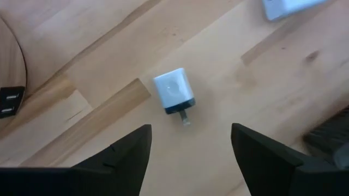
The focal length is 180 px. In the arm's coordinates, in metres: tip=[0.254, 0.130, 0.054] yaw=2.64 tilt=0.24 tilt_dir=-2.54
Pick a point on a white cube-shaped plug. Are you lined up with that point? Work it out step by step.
White cube-shaped plug: pixel (175, 92)
Where the gripper would land: (179, 109)
Gap right in the image: about -0.007 m
Gap up in the image: about 0.020 m
Image right, in the arm's axes = (cos(yaw), sin(yaw)) = (cos(2.64), sin(2.64)) = (-0.877, 0.481)
Image up, in the arm's axes = (-sin(yaw), cos(yaw)) = (-0.481, -0.877)
Move = gap right * image right + gap up * image up = -0.007 * (-0.877, 0.481) + 0.020 * (-0.481, -0.877) = (-0.003, -0.021) m
New position = tip + move = (0.254, 0.130) + (-0.003, -0.021) = (0.251, 0.109) m
Distance to move = sqrt((-0.003)^2 + (-0.021)^2) = 0.021 m
Lined up (within 0.02 m)? 0.021 >= 0.02, so no
